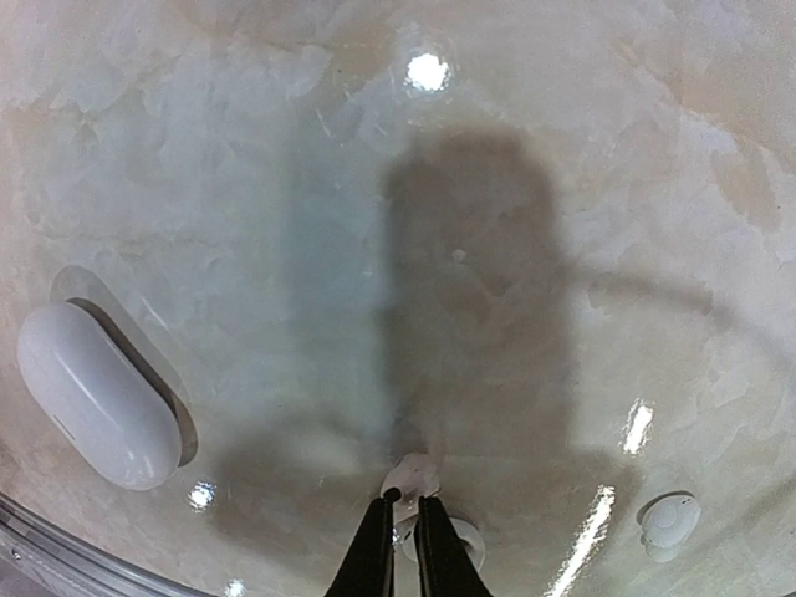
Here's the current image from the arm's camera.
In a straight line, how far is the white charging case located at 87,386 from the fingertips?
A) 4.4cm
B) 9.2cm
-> B)
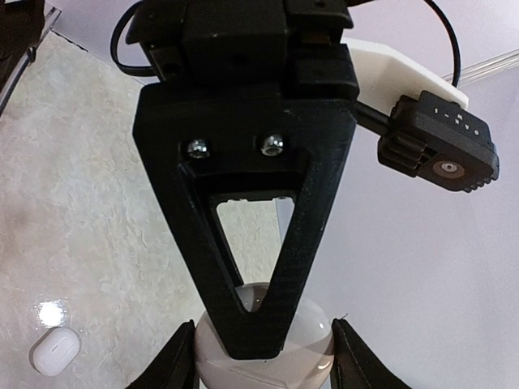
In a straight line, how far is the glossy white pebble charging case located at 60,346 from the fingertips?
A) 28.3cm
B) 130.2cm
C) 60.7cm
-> A)
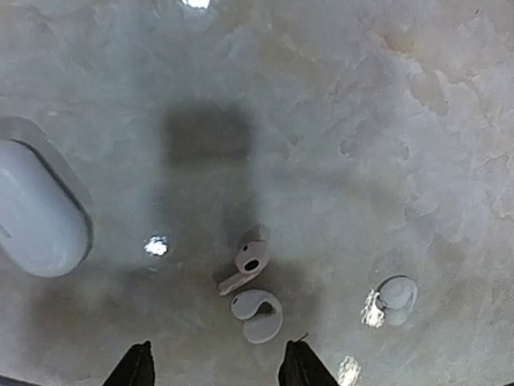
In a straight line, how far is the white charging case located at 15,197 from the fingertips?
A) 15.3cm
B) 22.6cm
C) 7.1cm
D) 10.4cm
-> D)
